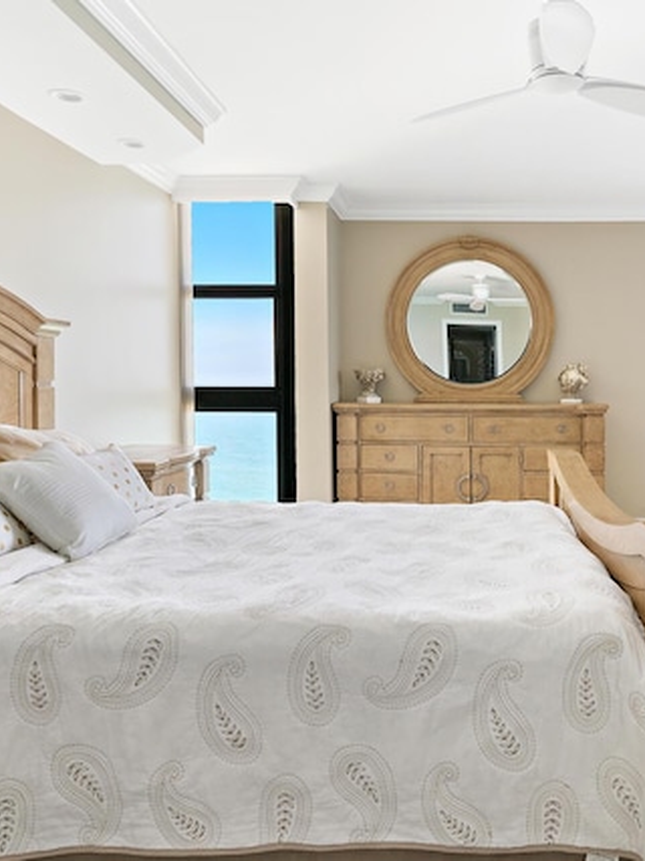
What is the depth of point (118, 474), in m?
2.781
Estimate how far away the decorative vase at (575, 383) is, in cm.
577.3
